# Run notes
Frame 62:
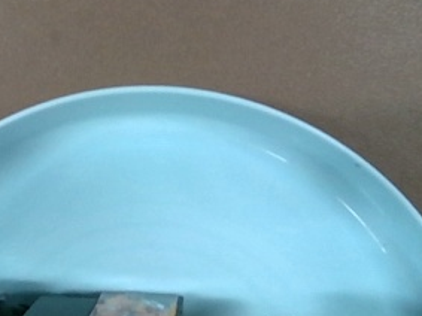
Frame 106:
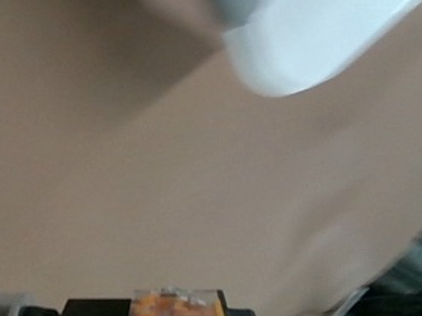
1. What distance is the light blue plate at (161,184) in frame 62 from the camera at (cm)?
17.4 cm
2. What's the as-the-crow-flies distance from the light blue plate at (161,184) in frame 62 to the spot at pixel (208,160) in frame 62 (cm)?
1.6 cm
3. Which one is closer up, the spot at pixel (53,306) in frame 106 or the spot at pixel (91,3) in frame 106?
The spot at pixel (91,3) in frame 106
